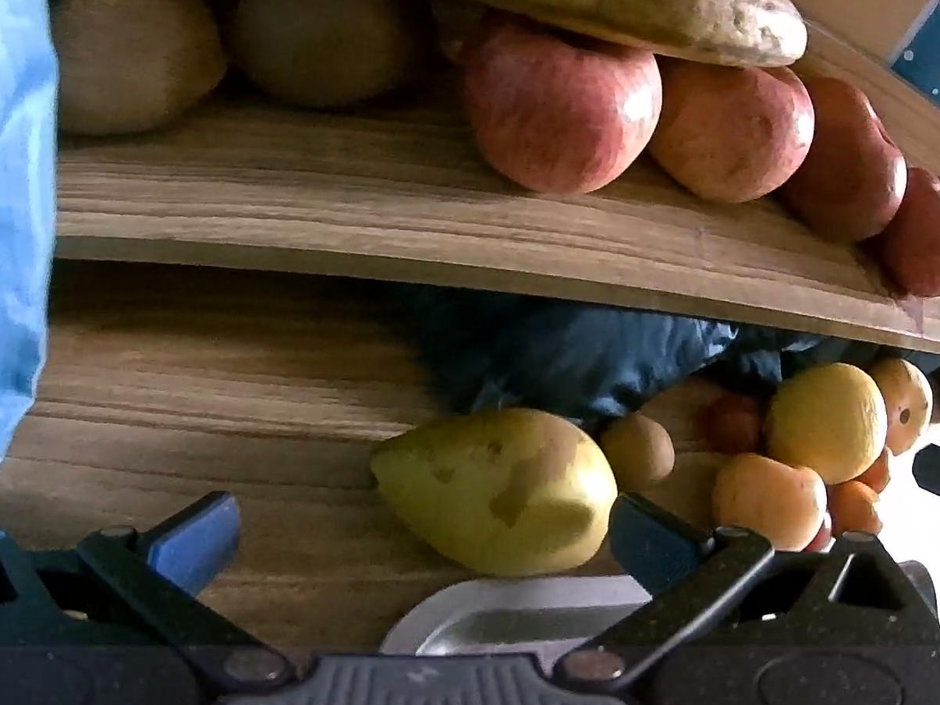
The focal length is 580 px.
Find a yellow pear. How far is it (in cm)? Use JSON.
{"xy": [512, 493], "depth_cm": 15.1}
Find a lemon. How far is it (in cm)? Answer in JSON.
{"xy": [828, 416], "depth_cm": 19.3}
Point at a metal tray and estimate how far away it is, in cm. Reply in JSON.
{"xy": [542, 616], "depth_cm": 16.4}
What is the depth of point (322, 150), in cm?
16.6
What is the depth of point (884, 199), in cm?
17.4
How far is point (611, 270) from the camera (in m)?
0.17
